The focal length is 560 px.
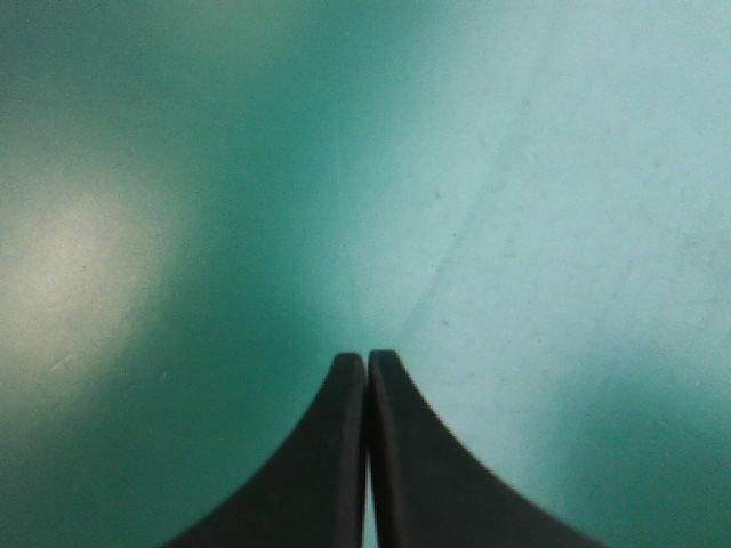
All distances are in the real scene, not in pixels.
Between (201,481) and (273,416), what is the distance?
1.39 inches

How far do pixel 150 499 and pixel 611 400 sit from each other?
0.187 m

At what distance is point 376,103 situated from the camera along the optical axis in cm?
23.5

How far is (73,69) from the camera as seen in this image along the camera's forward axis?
0.222m

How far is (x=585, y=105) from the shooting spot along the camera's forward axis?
0.245 metres

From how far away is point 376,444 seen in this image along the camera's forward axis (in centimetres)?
9.5

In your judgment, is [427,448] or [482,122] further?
[482,122]

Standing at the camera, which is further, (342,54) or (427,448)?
(342,54)

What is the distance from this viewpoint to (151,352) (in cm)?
21.7

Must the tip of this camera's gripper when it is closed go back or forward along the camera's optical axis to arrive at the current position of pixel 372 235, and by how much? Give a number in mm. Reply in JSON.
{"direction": "forward", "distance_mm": 110}

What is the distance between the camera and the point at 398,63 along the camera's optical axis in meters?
0.238

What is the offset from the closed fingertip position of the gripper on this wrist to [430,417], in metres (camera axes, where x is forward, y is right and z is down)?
(-0.031, 0.009, -0.005)

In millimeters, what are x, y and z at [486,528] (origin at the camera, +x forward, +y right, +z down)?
(60, 13, 30)

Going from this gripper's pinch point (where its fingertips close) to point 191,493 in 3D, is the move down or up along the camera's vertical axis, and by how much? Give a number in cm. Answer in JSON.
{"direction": "down", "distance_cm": 6.2}

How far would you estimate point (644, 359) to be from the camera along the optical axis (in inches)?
9.44

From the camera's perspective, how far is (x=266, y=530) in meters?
0.061

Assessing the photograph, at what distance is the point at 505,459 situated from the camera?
0.229 metres

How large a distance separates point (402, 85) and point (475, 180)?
51 millimetres

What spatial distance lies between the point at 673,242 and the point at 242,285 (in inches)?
7.21

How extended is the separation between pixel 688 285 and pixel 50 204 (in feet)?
0.858

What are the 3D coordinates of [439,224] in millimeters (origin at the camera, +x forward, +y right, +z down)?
(234, 32, -9)

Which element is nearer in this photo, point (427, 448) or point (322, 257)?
point (427, 448)

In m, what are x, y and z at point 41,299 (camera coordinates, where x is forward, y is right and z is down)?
(0.214, -0.120, 0.020)

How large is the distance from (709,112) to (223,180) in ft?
0.700

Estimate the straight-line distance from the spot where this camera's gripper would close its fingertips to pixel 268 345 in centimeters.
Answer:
10.9
